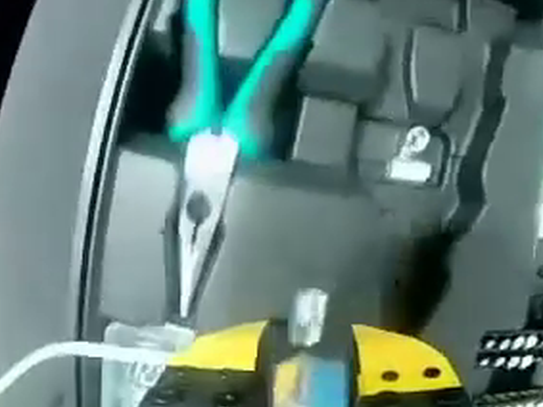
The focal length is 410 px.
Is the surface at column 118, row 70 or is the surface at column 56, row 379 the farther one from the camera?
The more distant is the surface at column 56, row 379.
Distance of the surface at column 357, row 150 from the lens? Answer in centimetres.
16 cm.
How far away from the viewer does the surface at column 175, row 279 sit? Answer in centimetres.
Around 15 cm.
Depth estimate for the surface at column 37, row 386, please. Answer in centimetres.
The camera is 17 cm from the surface at column 37, row 386.
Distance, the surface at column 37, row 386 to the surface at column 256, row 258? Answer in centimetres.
Straight line: 15 cm.
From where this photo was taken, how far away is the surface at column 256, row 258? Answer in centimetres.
I'd say 14 cm.
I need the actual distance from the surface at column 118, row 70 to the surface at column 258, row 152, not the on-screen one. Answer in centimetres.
Somewhere around 6 cm.
